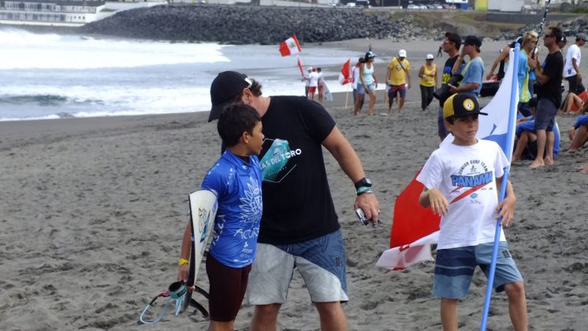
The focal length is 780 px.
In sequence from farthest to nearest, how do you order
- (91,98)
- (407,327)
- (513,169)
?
(91,98)
(513,169)
(407,327)

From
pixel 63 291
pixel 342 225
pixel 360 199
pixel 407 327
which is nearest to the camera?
pixel 360 199

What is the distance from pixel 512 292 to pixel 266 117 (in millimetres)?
1532

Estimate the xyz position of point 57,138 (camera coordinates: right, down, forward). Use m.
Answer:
(-4.97, -0.57, 16.44)

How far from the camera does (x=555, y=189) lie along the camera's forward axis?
809cm

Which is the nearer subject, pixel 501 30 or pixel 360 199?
pixel 360 199

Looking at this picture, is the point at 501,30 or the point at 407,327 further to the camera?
the point at 501,30

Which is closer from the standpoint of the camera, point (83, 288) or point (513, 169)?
point (83, 288)

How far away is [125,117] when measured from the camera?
20141 millimetres

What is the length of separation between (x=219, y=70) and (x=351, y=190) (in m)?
30.6

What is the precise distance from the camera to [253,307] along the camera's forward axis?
5.62 m

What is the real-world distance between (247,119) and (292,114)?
338 mm

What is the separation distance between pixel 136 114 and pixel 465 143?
1769 cm

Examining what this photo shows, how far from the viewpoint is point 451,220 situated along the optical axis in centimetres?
406

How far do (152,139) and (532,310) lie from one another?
11141 millimetres

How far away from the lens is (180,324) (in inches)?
212

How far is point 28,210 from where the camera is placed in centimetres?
937

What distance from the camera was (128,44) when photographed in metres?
72.4

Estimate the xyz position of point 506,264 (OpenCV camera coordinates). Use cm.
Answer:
(108, 50, 399)

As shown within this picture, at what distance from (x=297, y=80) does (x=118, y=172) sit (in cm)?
1960

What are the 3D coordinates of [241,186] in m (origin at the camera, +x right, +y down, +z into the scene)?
(-0.24, 0.10, 3.65)

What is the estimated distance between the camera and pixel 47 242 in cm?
782

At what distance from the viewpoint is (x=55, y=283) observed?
6.42m
